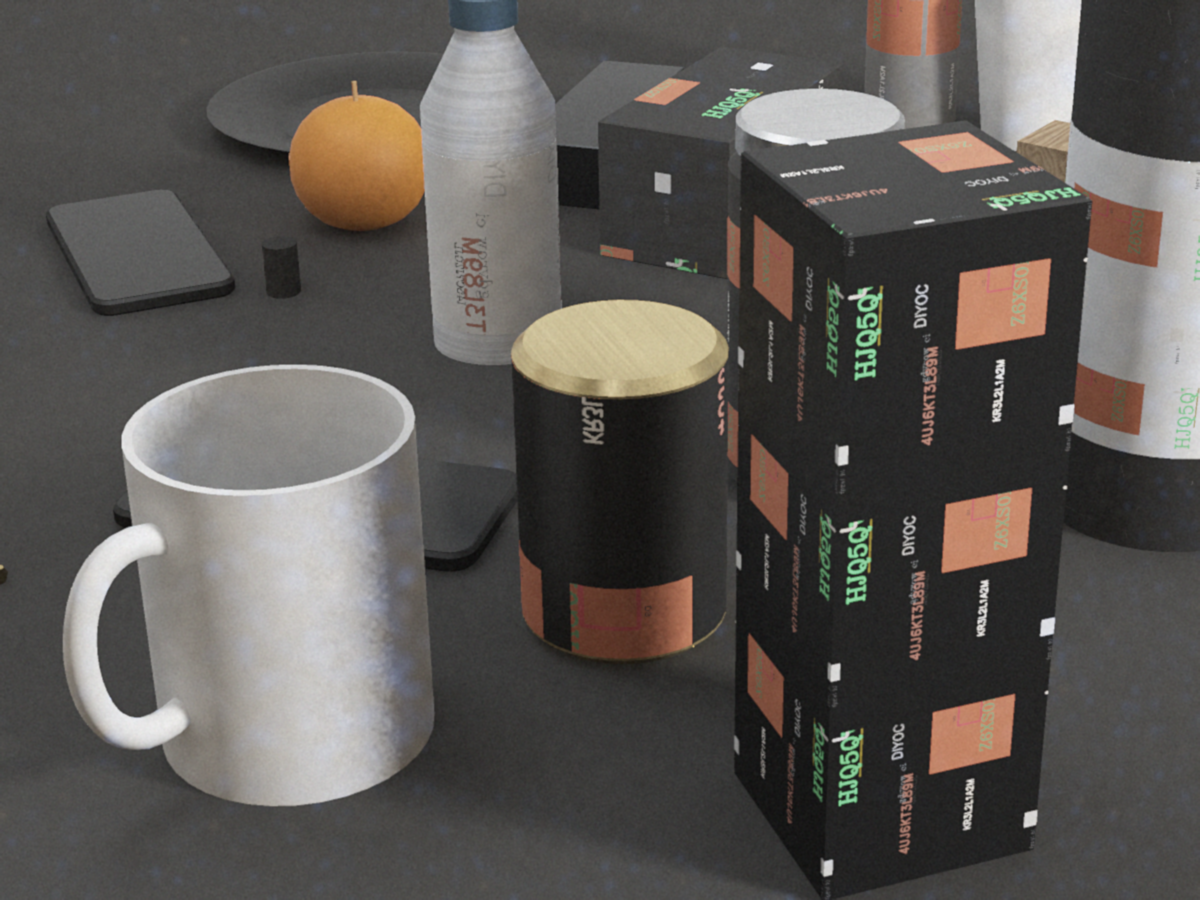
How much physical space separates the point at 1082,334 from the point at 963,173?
238mm

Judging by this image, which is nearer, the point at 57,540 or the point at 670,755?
the point at 670,755

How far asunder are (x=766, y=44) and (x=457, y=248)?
0.520 m

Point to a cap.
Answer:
(281, 267)

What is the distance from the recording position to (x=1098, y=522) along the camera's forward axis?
0.819 meters

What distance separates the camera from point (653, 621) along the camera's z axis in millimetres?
740

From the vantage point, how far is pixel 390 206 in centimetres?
109.8

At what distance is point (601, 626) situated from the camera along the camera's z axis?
0.740 metres

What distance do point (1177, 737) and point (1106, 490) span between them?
13.2cm

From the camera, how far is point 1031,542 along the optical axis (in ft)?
1.970

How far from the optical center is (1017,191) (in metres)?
0.562

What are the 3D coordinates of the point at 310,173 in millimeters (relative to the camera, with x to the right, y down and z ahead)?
(-147, -141, 1091)

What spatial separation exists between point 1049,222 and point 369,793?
28.6cm

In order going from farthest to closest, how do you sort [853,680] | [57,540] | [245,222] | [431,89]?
[245,222], [431,89], [57,540], [853,680]

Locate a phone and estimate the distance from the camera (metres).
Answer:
[138, 252], 1.083 metres

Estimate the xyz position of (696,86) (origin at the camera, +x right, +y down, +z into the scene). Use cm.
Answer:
(4.9, -18.6, 110.0)

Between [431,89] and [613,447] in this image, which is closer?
[613,447]

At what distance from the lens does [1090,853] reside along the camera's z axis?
65.3 cm

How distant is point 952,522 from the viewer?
588 millimetres
